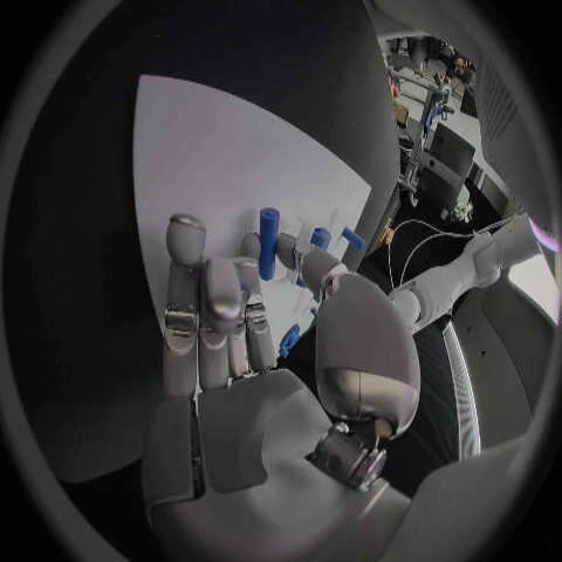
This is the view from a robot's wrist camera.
deeper of the surface at (294, 327) and the surface at (169, 155): surface at (294, 327)
more distant: the surface at (142, 259) or the surface at (356, 237): surface at (356, 237)
depth to the surface at (290, 289) (metres): 0.249
more distant: the surface at (176, 156) or the surface at (268, 301): surface at (268, 301)
